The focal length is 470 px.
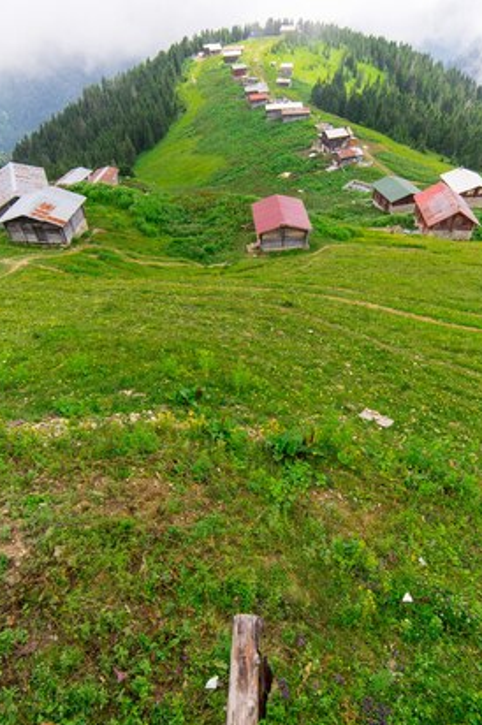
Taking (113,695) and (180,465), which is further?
(180,465)

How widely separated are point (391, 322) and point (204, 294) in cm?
974

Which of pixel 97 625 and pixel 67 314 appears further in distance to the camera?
pixel 67 314

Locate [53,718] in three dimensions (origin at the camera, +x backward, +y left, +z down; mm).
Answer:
(-5722, 2185, 4101)

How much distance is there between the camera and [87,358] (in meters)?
14.3

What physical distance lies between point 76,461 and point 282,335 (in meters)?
10.9

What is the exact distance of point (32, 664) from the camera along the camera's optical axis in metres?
6.26

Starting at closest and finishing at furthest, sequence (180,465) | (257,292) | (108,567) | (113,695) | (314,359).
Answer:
(113,695) < (108,567) < (180,465) < (314,359) < (257,292)

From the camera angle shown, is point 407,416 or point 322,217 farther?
point 322,217

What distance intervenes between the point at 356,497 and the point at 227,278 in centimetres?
2529

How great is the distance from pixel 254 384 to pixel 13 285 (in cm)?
2024

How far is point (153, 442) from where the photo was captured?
10.6 metres

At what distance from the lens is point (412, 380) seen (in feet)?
54.4

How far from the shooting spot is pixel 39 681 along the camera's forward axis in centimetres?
608

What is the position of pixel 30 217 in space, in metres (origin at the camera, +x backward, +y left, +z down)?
(-40.95, 19.19, -13.33)

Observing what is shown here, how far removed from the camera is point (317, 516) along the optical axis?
960 cm

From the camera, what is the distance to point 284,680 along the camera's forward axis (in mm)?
6724

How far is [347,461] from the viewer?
1117cm

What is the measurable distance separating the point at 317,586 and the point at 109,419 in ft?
20.0

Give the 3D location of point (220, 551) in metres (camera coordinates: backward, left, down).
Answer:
(-8.35, 0.36, 3.22)

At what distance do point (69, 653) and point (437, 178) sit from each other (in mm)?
84833

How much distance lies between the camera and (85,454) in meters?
10.2

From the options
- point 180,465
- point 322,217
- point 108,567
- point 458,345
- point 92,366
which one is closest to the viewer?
point 108,567
